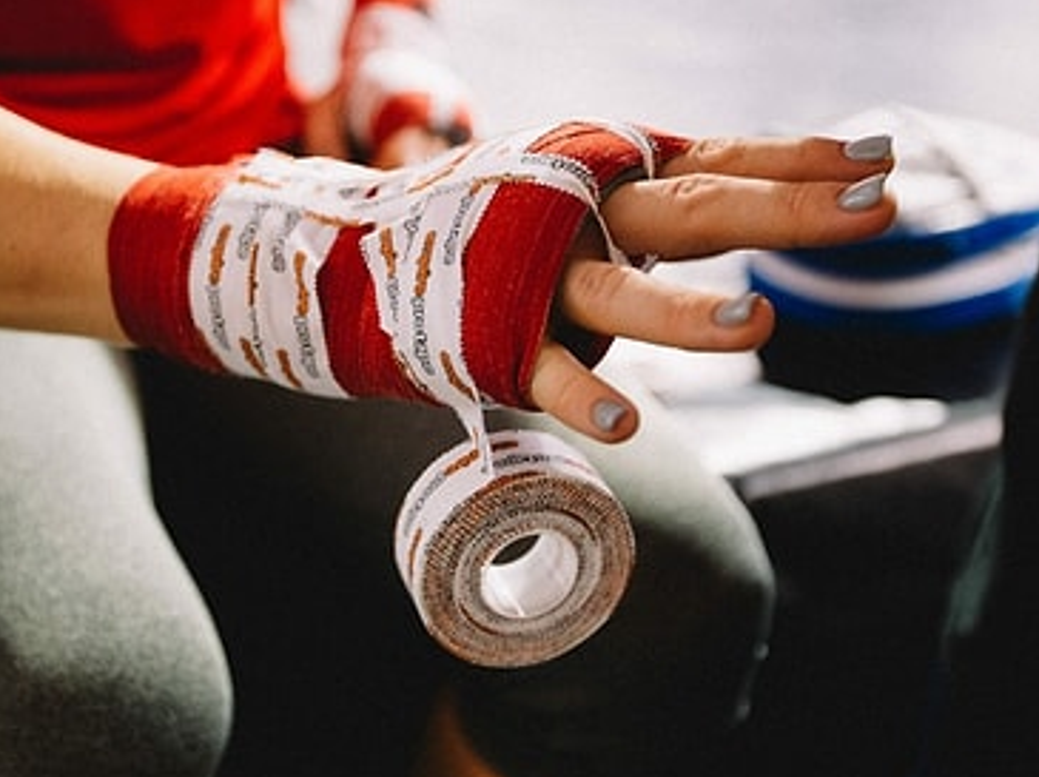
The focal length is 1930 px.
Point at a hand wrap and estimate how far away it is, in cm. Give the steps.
Pixel: (371, 266)
Opposite edges: (115, 294), (678, 146)
Apparent span = √((678 − 115)² + (294 − 146)²) = 582 px
Physical span ≈ 18.3 cm
Depth = focal length × physical span ÷ apparent span = 1930 × 18.3 ÷ 582 = 60.7 cm
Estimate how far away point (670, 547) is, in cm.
78.1
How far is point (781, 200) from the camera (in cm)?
56.7
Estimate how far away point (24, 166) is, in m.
0.66
